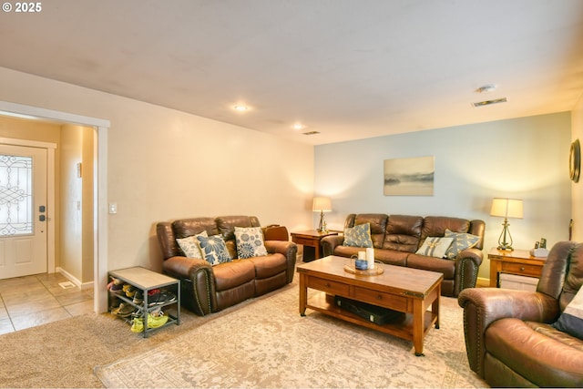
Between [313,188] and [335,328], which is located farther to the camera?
[313,188]

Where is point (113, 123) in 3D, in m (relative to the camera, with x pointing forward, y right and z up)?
(3.22, -1.98, 0.79)

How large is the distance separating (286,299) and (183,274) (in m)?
1.27

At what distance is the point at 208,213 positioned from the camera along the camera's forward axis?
13.8 ft

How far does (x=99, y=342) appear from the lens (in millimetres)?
2512

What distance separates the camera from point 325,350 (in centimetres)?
238

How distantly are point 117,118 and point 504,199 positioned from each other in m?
4.83

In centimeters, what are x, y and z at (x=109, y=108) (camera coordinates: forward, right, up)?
(319, -201, 95)

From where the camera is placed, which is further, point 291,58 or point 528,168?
point 528,168

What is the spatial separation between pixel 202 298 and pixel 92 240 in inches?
88.1

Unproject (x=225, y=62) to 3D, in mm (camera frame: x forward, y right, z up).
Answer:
(2391, -547, 1094)

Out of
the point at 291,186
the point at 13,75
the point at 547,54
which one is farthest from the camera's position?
the point at 291,186

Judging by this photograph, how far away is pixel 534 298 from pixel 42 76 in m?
4.55

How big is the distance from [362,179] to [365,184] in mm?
128

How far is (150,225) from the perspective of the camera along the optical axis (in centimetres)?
355

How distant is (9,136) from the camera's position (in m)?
4.29

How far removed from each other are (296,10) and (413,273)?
2483 millimetres

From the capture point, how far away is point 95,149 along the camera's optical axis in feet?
10.3

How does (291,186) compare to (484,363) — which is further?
(291,186)

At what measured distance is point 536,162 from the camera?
12.8ft

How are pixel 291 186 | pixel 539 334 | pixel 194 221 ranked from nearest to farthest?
pixel 539 334
pixel 194 221
pixel 291 186

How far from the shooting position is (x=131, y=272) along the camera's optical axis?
3.13 meters

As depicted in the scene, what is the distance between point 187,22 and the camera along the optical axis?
6.03 feet
